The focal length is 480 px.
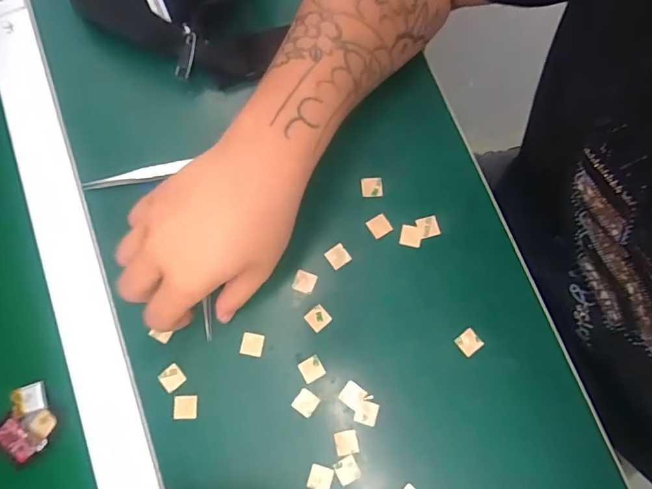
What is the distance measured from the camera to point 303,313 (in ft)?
1.153

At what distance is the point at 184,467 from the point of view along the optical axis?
1.071 feet

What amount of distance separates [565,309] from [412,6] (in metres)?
0.260

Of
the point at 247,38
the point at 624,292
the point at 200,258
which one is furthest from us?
the point at 247,38

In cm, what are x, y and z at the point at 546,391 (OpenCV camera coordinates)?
(15.5, 10.4, 33.6)

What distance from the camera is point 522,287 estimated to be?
13.77 inches

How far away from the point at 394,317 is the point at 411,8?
216 millimetres

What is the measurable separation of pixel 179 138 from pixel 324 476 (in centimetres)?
47.1

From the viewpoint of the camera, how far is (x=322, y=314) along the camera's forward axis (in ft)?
1.153

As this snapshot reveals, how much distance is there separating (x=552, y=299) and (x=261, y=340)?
0.243 meters

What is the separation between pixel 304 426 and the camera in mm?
334

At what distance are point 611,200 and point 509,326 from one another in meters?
0.112

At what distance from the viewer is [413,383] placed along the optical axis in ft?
1.126

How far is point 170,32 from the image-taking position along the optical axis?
0.365 metres

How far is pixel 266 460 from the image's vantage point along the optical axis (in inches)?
12.97

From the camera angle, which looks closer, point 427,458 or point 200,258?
point 200,258

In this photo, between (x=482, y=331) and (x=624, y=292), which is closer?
(x=624, y=292)

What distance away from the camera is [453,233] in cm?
36.8

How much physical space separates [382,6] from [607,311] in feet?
0.842

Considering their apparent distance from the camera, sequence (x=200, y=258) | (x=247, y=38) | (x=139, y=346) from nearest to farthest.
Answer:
1. (x=200, y=258)
2. (x=139, y=346)
3. (x=247, y=38)

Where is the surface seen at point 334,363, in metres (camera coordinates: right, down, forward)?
(0.006, 0.086, 0.344)

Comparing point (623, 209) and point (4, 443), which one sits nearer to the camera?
point (623, 209)

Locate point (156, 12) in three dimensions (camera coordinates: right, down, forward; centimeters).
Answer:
(-12.6, -17.2, 35.4)
